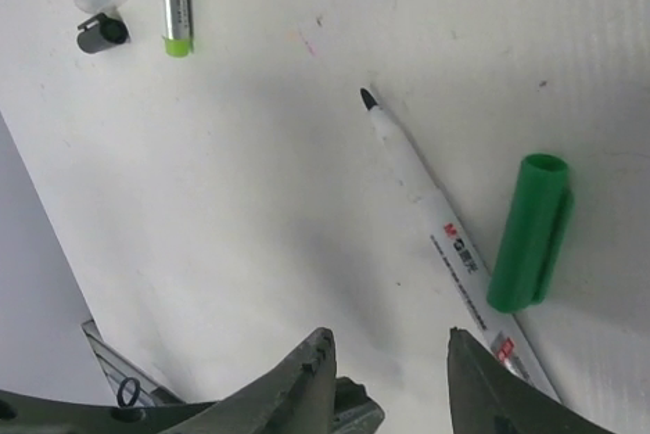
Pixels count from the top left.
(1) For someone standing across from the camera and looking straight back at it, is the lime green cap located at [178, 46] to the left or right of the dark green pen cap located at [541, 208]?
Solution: Right
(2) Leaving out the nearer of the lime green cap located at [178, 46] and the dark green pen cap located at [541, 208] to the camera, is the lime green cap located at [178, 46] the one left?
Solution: Yes
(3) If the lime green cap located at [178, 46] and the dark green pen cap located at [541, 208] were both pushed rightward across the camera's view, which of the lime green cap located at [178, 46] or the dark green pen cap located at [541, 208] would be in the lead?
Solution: The dark green pen cap
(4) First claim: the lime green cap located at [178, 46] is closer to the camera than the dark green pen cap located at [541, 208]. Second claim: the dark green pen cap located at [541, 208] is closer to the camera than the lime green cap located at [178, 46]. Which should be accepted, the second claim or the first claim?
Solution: The second claim
